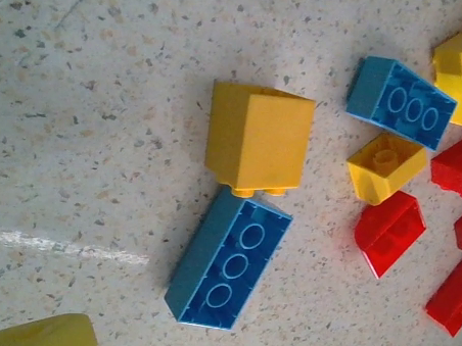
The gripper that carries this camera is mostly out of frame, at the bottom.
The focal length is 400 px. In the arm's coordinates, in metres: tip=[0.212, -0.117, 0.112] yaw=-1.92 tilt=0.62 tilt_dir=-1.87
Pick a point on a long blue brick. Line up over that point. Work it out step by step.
Long blue brick: pixel (229, 270)
Going straight down, the gripper lands at: (150, 187)
Gap right in the picture ≈ 0.025 m
Gap up in the picture ≈ -0.043 m
Picture right, in the arm's axes = (cos(yaw), sin(yaw)) = (cos(-1.92), sin(-1.92)) = (-0.342, -0.940)
Picture up, in the arm's axes = (-sin(yaw), cos(yaw)) = (0.940, -0.342)
Move = gap right × picture right + gap up × picture up = 0.025 × (-0.342, -0.940) + (-0.043) × (0.940, -0.342) = (-0.049, -0.009) m
Goal = tip + move = (0.212, -0.117) + (-0.049, -0.009) = (0.163, -0.126) m
Distance to move = √((-0.049)² + (-0.009)²) = 0.050 m
Lined up already (within 0.02 m)? 0.050 ≥ 0.02, so no
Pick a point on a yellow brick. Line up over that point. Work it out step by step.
Yellow brick: pixel (257, 138)
Going straight down, the gripper lands at: (150, 187)
Gap right in the picture ≈ 0.035 m
Gap up in the picture ≈ 0.023 m
Picture right, in the arm's axes = (cos(yaw), sin(yaw)) = (cos(-1.92), sin(-1.92)) = (-0.342, -0.940)
Picture up, in the arm's axes = (-sin(yaw), cos(yaw)) = (0.940, -0.342)
Move = gap right × picture right + gap up × picture up = 0.035 × (-0.342, -0.940) + 0.023 × (0.940, -0.342) = (0.010, -0.041) m
Goal = tip + move = (0.212, -0.117) + (0.010, -0.041) = (0.222, -0.158) m
Distance to move = √(0.010² + (-0.041)²) = 0.042 m
Lined up already (within 0.02 m)? 0.042 ≥ 0.02, so no
